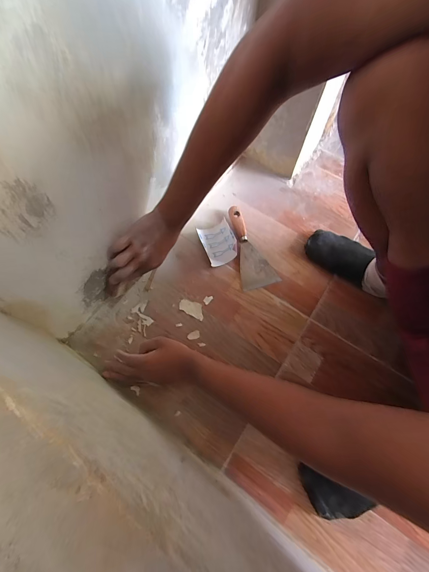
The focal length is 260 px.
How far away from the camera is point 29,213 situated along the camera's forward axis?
294 mm

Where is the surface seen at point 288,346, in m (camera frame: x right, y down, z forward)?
(0.148, 0.120, 0.514)

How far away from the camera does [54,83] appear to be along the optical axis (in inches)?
9.59

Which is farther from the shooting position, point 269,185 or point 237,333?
point 269,185

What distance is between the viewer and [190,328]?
519 mm

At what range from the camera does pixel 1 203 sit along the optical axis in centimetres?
26.5

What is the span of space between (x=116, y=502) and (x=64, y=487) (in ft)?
0.09

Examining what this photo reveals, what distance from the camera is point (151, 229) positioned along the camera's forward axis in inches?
17.26

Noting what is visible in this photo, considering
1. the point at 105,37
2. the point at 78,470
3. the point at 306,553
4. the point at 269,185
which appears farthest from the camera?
the point at 269,185

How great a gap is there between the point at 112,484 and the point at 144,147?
40.4 centimetres

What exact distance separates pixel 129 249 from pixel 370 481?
1.359 ft

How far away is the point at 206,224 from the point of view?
61.4cm

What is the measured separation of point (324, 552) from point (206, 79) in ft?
2.46

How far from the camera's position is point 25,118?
0.786 ft

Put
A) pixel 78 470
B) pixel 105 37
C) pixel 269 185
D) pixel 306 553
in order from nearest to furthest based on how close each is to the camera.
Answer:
pixel 78 470
pixel 105 37
pixel 306 553
pixel 269 185

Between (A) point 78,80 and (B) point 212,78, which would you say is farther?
(B) point 212,78

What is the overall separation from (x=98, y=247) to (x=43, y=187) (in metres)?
0.14

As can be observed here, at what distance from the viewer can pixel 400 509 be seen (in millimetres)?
197

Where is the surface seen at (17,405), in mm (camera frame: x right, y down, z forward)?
(-117, 70, 153)

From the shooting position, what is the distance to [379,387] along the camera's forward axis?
18.40 inches

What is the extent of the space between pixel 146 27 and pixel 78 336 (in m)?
0.48

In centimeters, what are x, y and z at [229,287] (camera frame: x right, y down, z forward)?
(3.2, 0.3, 55.9)

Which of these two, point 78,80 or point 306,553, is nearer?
point 78,80
